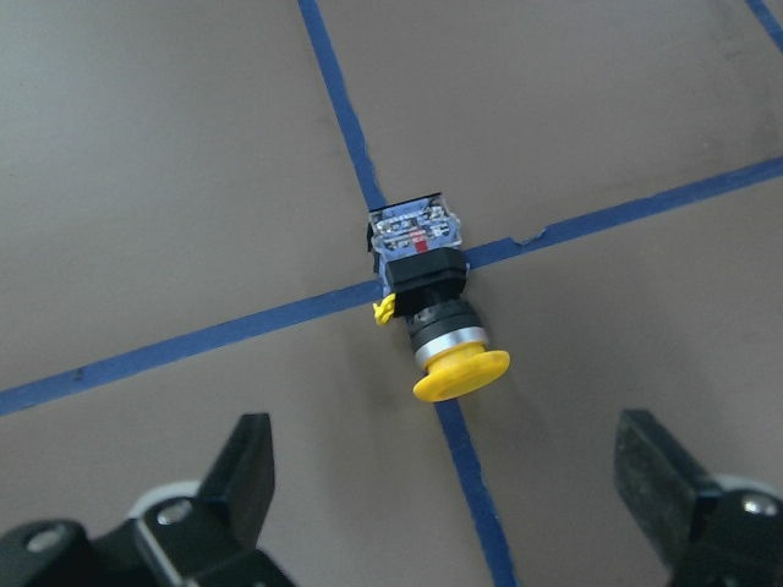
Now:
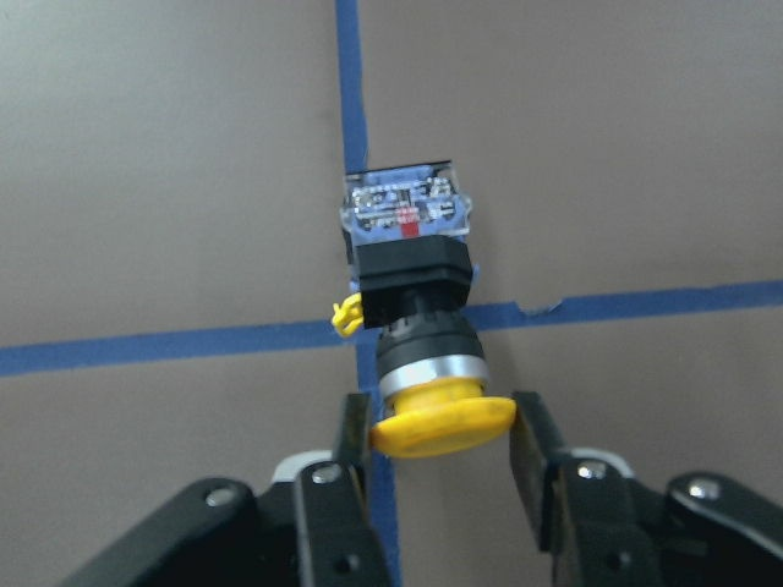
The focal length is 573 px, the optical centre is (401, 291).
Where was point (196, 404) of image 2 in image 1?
[286, 365]
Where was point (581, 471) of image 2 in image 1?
on the gripper
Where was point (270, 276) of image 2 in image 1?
[317, 256]
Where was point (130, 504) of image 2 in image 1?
hidden
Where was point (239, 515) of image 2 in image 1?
on the gripper
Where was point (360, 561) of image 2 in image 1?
on the gripper
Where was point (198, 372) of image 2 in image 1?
[281, 341]
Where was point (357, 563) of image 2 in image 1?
on the gripper
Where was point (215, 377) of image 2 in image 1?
[296, 341]
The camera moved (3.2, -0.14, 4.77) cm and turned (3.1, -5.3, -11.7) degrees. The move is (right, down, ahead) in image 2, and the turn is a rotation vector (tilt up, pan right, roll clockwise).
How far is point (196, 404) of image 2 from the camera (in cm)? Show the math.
In image 1: (286, 365)
Lens distortion: small
With the camera's turn undone = (286, 365) rotated by (-3.1, 5.3, 11.7) degrees = (324, 376)
Shift in x = 324 - 196 = 128 px
Pixels from centre = 324 - 401 = -77 px
Depth = (focal length * move right - pixels from centre * move ahead) / shift = (573 * 3.2 - (-77) * 4.77) / 128 = (1833.6 - (-367.29)) / 128 = 2200.89 / 128 = 17.2 cm
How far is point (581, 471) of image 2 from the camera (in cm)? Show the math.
In image 1: it moves with the camera, so can't triangulate
Estimated depth ≈ 11.4 cm
